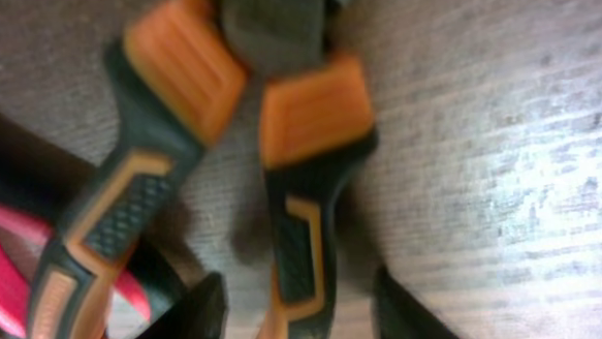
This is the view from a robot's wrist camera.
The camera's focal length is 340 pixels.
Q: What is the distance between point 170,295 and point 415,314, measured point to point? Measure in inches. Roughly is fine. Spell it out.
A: three inches
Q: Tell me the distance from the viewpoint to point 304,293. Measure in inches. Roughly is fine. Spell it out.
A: three inches
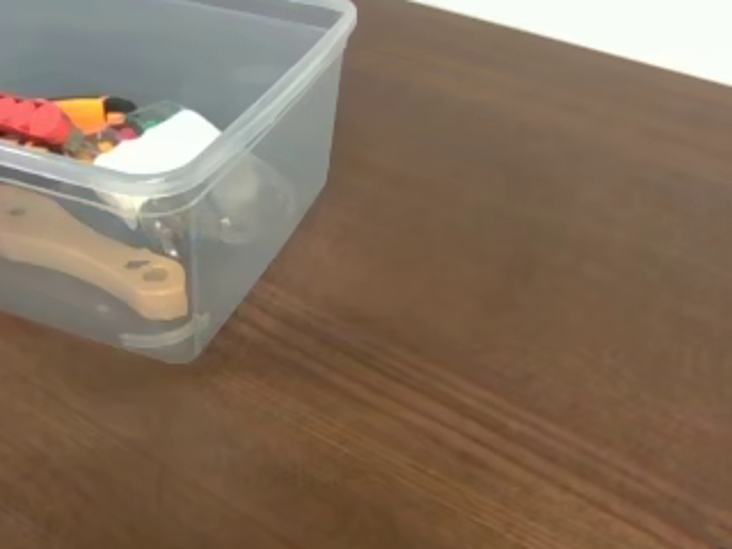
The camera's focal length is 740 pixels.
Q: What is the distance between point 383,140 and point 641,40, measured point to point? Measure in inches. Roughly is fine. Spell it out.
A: ten inches
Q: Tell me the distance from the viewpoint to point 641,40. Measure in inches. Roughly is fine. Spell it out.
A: twenty-three inches
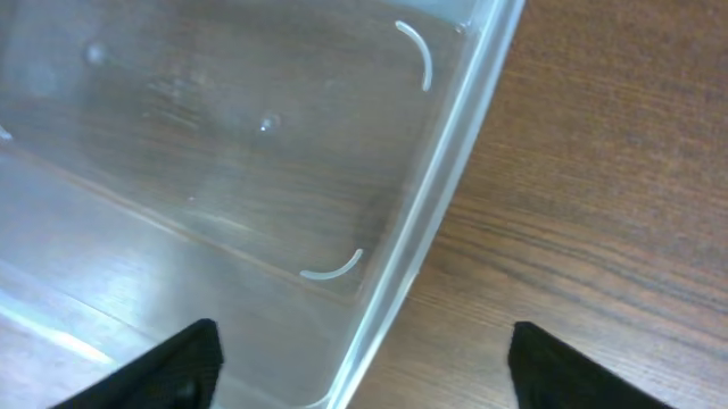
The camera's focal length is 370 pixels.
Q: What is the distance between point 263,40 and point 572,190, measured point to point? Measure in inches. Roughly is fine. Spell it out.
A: seven inches
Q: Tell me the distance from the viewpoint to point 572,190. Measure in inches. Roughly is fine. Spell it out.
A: seven inches
